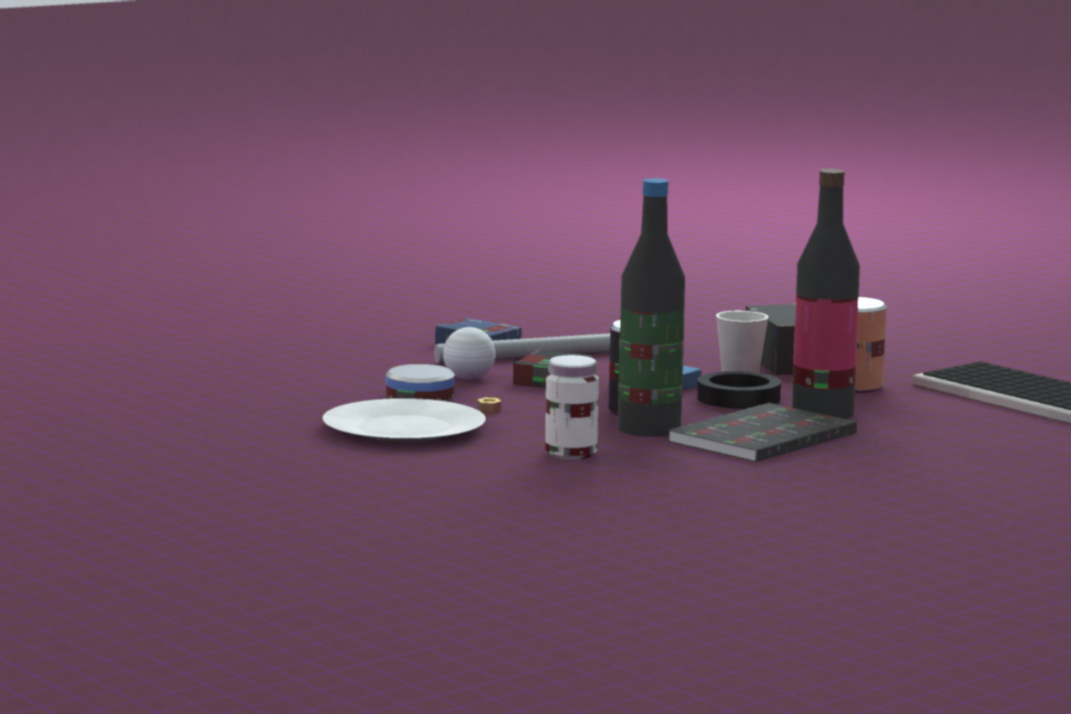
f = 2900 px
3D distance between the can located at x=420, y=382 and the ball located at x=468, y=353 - 0.13 metres.
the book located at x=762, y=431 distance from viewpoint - 3.40 metres.
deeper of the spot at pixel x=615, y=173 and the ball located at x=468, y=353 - The spot at pixel x=615, y=173.
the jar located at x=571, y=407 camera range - 3.30 metres.
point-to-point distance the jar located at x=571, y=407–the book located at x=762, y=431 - 0.25 metres.
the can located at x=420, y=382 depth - 3.55 metres.
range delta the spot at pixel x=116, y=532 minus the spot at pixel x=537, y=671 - 0.41 metres.
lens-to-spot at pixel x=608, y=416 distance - 3.52 metres.
